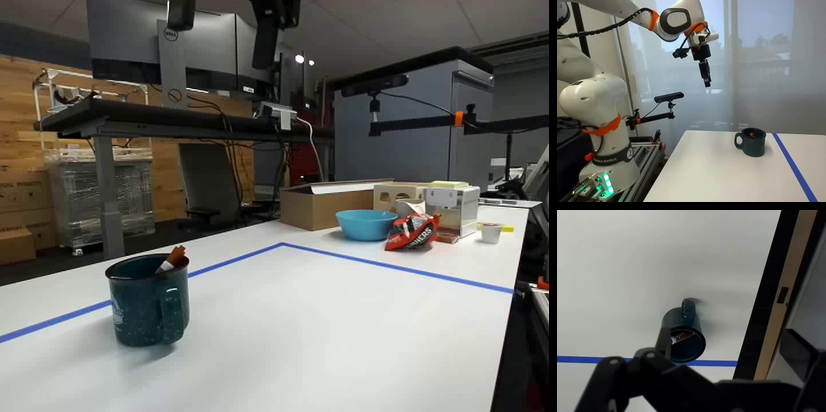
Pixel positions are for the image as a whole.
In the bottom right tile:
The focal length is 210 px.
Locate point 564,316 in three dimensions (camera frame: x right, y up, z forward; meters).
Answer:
(-0.307, -0.013, 0.491)

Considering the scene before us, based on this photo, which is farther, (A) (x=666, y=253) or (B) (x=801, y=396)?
(A) (x=666, y=253)

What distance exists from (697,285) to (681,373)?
0.395 metres

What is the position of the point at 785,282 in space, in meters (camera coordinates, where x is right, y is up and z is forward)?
(0.625, 0.191, 1.383)

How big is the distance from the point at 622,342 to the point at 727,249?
354 millimetres

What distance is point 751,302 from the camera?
51.2 cm

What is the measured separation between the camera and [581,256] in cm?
42.3

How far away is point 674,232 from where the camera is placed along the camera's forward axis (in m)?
0.415

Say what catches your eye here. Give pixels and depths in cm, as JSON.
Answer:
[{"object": "marker", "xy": [684, 335], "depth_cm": 46.7}]

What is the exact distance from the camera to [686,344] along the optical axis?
482mm

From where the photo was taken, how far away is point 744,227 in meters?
0.421

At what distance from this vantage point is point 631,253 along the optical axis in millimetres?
428

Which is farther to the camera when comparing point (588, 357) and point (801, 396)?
point (588, 357)

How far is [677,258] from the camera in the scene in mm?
441

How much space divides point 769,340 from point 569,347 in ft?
4.777

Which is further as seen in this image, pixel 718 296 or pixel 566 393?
pixel 566 393

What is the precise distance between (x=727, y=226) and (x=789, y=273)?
42.67 inches

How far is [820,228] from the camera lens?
112.2 centimetres
